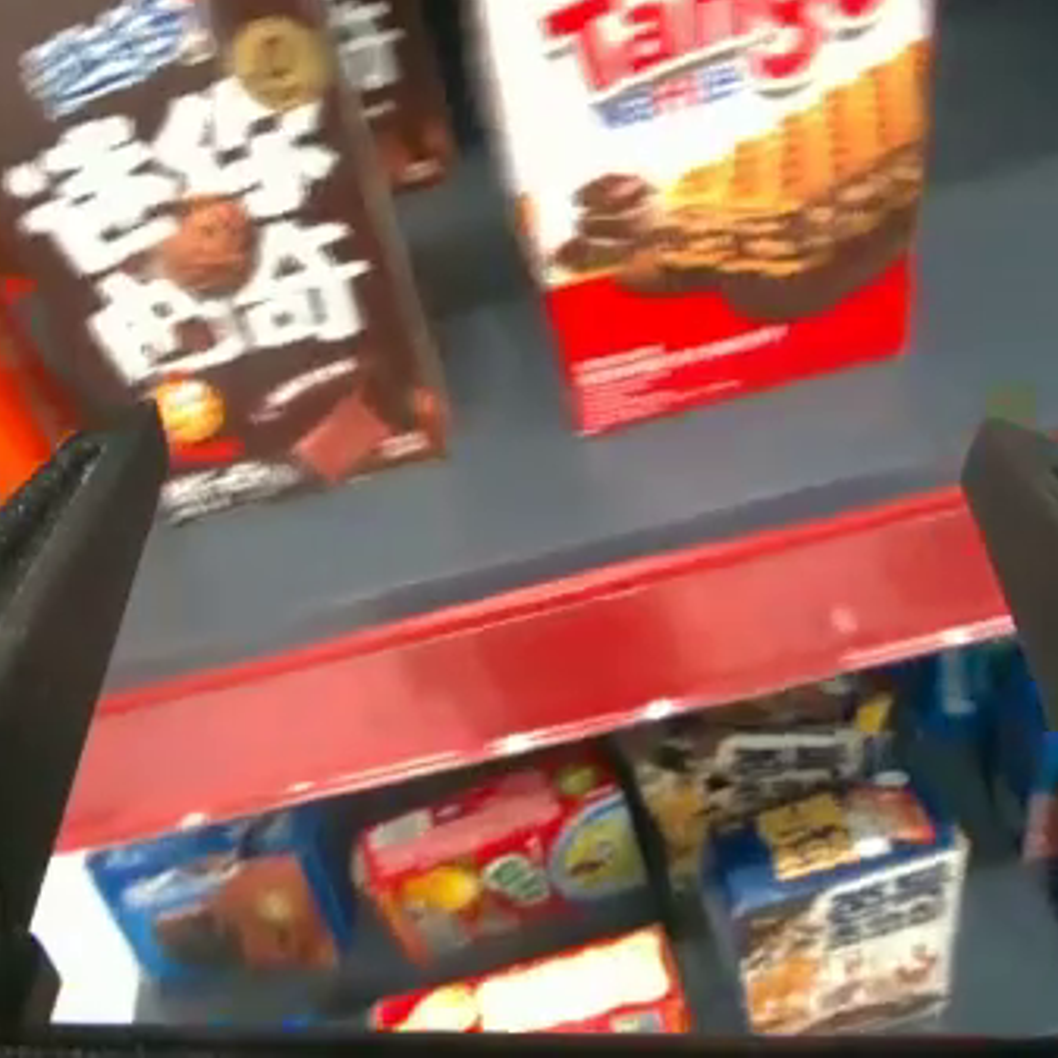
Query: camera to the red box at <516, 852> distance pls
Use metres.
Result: 0.580 m
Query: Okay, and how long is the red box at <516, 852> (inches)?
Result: 6.0 in
